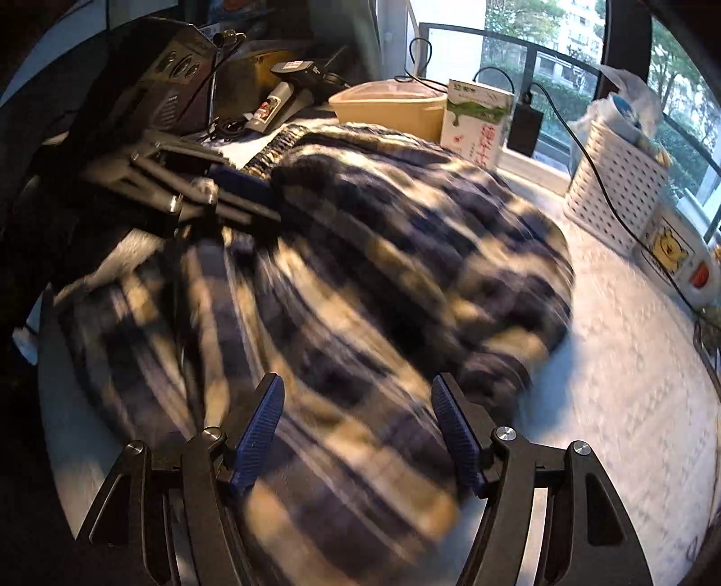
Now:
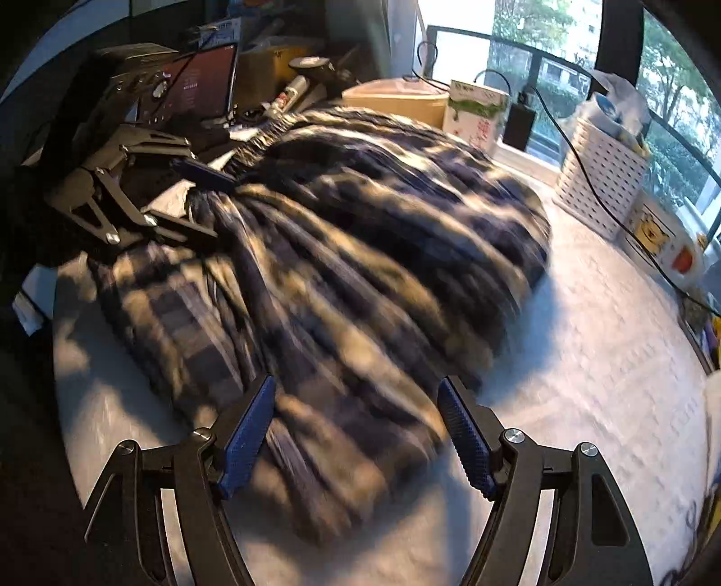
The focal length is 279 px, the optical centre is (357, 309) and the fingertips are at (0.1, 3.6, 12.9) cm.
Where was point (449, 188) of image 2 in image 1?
[464, 232]
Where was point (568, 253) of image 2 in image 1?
[586, 281]
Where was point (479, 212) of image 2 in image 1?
[496, 267]
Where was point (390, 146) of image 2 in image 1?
[394, 175]
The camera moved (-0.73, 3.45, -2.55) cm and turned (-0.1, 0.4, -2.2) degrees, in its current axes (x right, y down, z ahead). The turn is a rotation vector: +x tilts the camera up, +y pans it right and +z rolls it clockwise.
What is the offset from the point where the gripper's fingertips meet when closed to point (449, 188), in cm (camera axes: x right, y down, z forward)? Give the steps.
Same point in image 1: (464, 232)
Lens distortion: too large to triangulate
Depth by eye ≈ 15.3 cm
Right of the camera ≈ 5.7 cm
Down from the camera ≈ -7.4 cm
Offset = (right, down, depth) − fingertips = (5.7, -7.4, 15.3) − (0.1, 3.6, 12.9) = (5.6, -11.0, 2.4) cm
Between the fingers? no
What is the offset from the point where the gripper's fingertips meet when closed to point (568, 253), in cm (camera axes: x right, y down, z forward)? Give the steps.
Same point in image 1: (586, 281)
Lens distortion: too large to triangulate
Depth by eye ≈ 19.4 cm
Right of the camera ≈ 19.1 cm
Down from the camera ≈ -5.1 cm
Offset = (right, down, depth) − fingertips = (19.1, -5.1, 19.4) − (0.1, 3.6, 12.9) = (19.0, -8.7, 6.5) cm
Between the fingers? no
